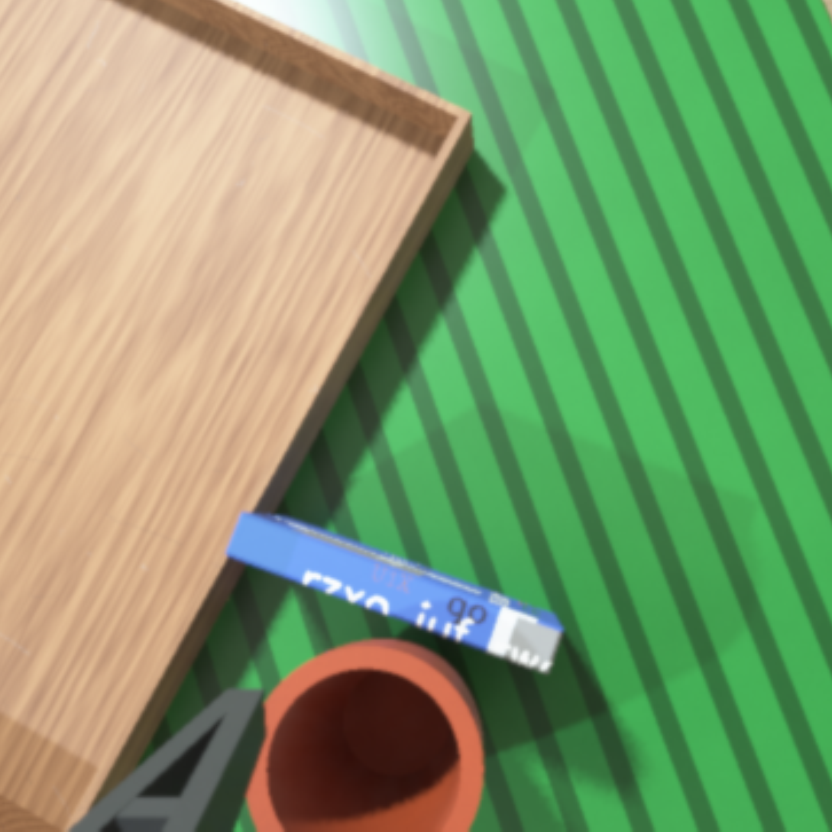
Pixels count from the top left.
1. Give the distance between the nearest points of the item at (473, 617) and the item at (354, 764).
0.2 inches
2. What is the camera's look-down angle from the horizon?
81 deg
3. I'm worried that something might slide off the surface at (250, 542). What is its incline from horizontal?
0 deg
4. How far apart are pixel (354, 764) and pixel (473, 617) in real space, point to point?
2.8 inches
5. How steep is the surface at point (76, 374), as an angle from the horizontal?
0 deg
